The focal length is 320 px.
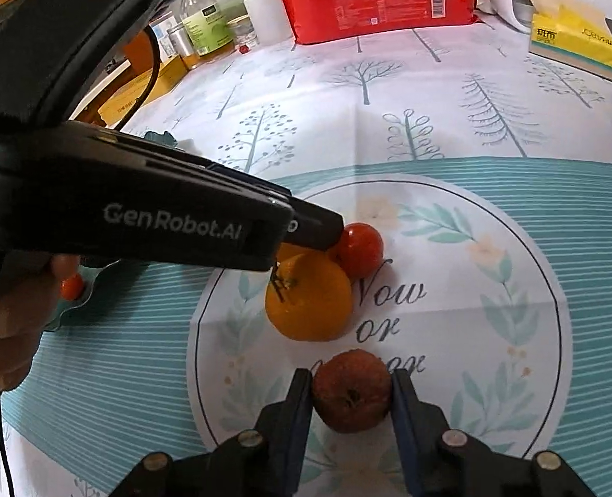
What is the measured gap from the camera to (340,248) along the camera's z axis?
148mm

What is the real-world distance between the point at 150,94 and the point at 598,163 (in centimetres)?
65.8

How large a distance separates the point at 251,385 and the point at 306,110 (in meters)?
0.239

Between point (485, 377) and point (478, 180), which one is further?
point (478, 180)

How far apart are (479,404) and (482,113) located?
220 mm

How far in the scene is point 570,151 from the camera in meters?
0.169

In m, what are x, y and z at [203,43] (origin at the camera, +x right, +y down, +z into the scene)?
(-0.206, -0.394, 0.494)

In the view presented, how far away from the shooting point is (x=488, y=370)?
114mm

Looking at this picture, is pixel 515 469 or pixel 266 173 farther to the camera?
pixel 266 173

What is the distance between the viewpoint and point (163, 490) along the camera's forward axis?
54 mm

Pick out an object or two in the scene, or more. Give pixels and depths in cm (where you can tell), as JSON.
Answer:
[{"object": "tomato", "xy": [359, 249], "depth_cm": 14.7}, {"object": "brownish-red fruit", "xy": [351, 392], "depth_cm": 10.1}, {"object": "yellow tissue box", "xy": [579, 39]}]

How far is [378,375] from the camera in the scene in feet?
0.345

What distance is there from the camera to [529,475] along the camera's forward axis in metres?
0.051

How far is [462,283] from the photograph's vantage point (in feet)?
0.464

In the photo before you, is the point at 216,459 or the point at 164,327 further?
the point at 164,327

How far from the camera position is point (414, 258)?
0.158 metres

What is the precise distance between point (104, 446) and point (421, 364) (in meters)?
0.202

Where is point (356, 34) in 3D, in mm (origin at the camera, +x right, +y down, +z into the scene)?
(62, -325, 399)
